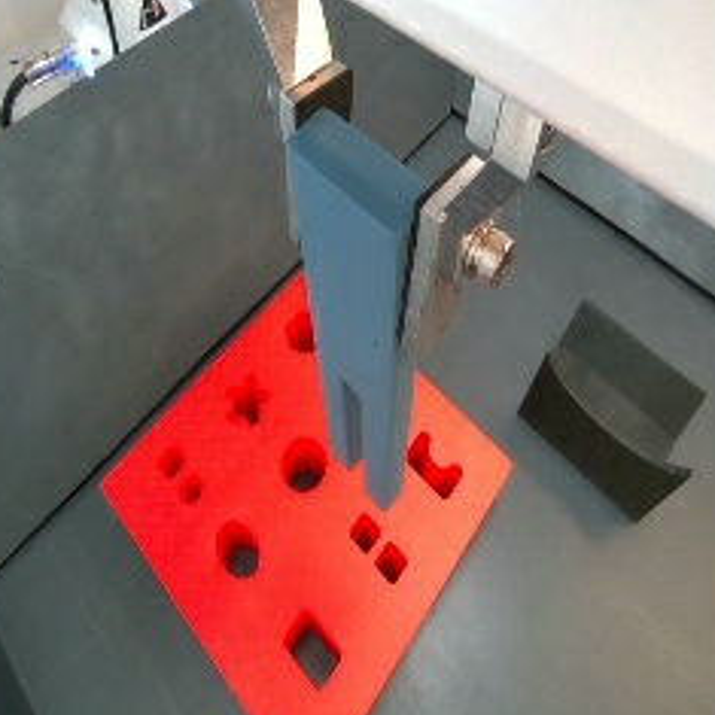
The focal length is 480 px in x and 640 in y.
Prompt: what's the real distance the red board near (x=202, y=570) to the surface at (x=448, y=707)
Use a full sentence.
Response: The Euclidean distance from the red board near (x=202, y=570) to the surface at (x=448, y=707) measures 19.5cm.

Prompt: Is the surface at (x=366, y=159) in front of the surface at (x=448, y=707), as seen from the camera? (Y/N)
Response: Y

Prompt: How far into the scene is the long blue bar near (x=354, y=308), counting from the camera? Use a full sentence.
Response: The range from the camera to the long blue bar near (x=354, y=308) is 15.2cm.

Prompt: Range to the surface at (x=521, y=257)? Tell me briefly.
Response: The surface at (x=521, y=257) appears at a camera distance of 53.4cm.

